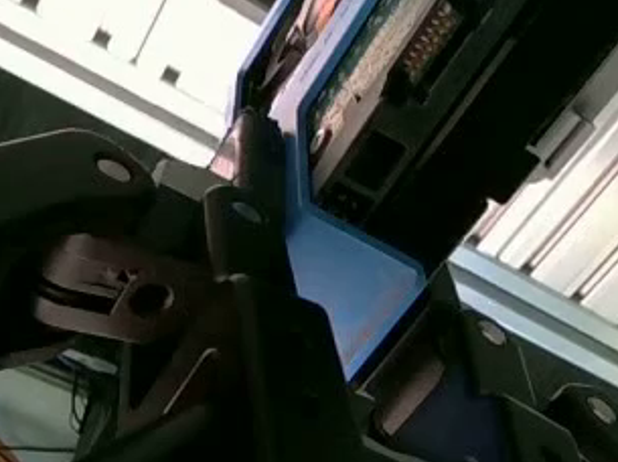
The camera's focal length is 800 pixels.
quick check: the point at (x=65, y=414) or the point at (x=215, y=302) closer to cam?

It looks like the point at (x=215, y=302) is nearer.

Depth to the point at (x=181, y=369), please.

Roughly 10 centimetres from the viewpoint.

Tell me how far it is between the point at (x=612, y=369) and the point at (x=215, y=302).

I get 48 centimetres.

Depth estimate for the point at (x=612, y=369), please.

Estimated at 52 centimetres.

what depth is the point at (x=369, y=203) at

Looks like 13 centimetres.

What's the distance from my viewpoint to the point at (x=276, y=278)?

That's 11 centimetres.

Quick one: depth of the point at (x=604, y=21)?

Roughly 12 centimetres from the viewpoint.

